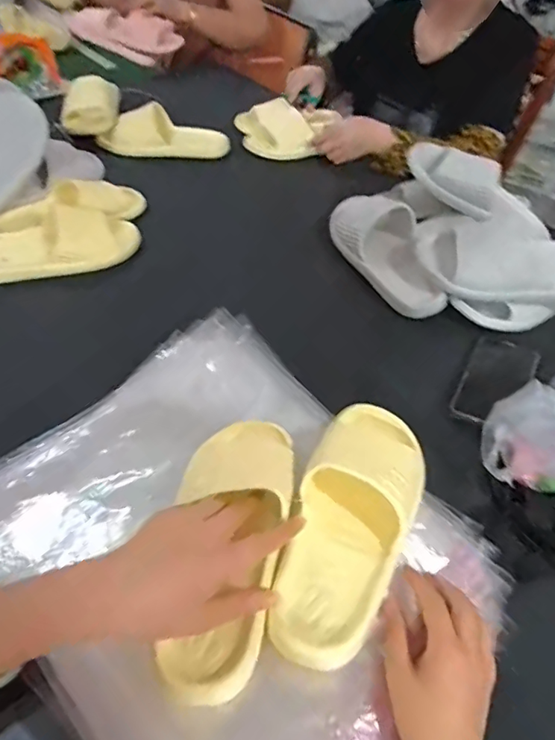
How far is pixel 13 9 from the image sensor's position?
1.813 metres

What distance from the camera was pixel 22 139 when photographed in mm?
757

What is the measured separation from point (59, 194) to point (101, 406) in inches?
17.87

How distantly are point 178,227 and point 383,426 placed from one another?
2.446 ft

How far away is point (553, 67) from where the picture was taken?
1.296 m

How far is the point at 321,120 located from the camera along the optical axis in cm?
114.6

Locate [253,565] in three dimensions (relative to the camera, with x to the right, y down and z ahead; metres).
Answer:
(-0.019, 0.150, 0.384)

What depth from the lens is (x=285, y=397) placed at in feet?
1.767

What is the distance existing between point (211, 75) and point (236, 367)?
144.4 centimetres

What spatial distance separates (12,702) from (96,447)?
31.0cm

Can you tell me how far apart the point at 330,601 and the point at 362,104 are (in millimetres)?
1195

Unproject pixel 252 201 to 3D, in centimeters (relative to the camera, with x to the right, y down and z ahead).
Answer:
(-5.4, -36.6, 109.0)

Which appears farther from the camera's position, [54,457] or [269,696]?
[54,457]

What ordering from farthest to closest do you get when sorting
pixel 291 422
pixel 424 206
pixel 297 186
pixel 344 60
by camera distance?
1. pixel 344 60
2. pixel 297 186
3. pixel 424 206
4. pixel 291 422

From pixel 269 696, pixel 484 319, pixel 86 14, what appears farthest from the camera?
pixel 86 14

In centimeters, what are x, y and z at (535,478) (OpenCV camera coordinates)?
(26.6, 11.2, 51.8)

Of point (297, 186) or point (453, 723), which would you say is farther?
point (297, 186)

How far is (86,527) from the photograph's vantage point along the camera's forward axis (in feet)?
1.510

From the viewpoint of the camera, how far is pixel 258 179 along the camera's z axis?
1079mm

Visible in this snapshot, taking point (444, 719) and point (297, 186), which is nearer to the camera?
point (444, 719)

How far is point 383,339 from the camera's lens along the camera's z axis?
29.67 inches

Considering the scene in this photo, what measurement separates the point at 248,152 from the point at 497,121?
0.615m

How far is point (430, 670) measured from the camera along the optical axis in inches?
14.24
